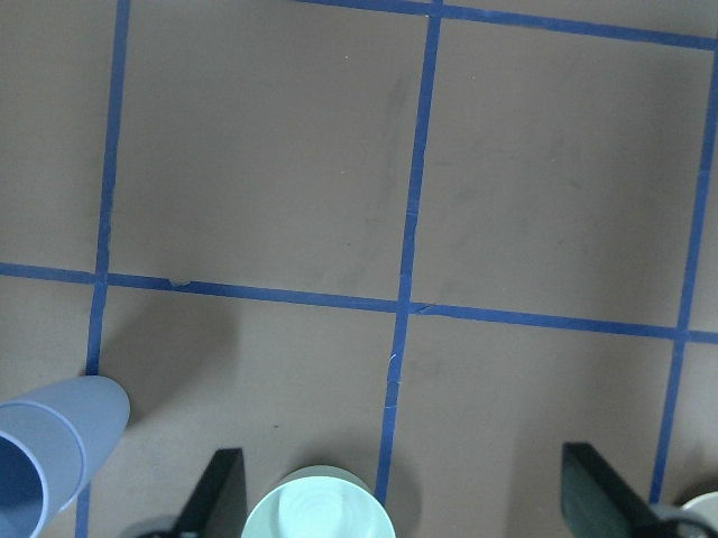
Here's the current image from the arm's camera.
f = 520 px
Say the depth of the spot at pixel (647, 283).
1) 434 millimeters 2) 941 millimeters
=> 1
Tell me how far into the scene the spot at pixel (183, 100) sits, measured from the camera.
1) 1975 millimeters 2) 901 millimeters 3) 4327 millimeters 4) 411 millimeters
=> 4
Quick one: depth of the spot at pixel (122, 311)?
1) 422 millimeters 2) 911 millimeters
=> 1
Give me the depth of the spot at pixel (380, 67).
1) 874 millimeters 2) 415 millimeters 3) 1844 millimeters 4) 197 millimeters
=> 2
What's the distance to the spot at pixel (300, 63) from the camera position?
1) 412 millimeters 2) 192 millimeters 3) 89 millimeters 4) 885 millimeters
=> 1
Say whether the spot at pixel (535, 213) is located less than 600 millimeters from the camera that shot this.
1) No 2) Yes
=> 2
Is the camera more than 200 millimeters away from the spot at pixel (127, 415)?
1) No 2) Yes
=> 2
